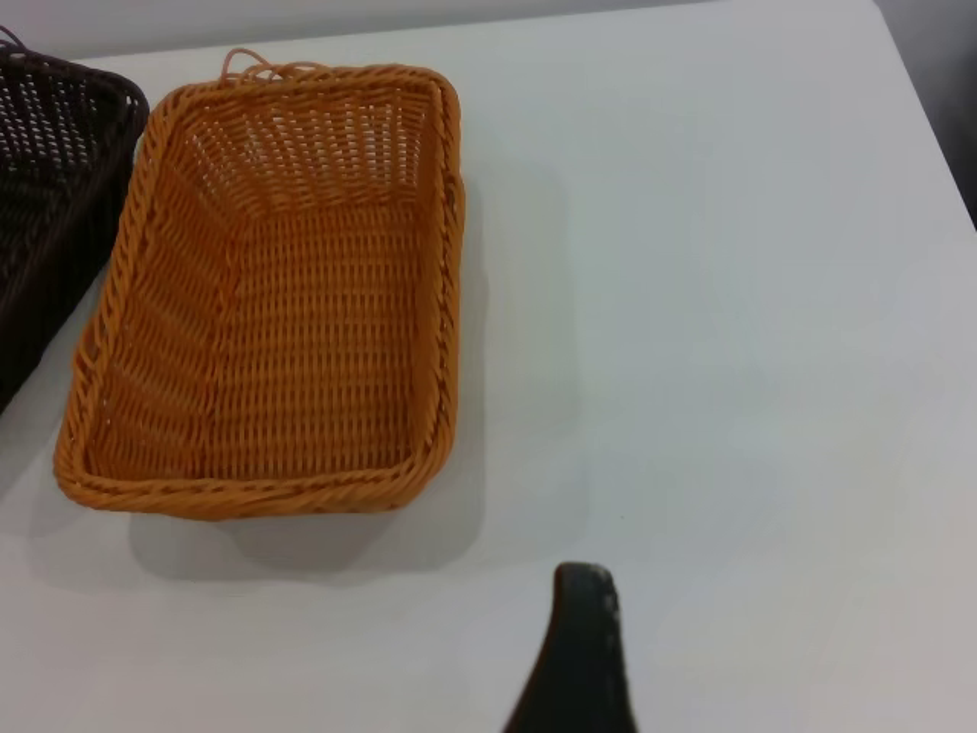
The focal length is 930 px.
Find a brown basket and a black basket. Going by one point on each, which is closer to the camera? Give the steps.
Brown basket: pixel (275, 306), depth: about 60.2 cm
Black basket: pixel (54, 168), depth: about 68.0 cm
Comparison: 60.2 < 68.0
Answer: brown basket
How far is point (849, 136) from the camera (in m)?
0.644
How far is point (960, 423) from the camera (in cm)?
51.9
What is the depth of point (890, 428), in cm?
52.1
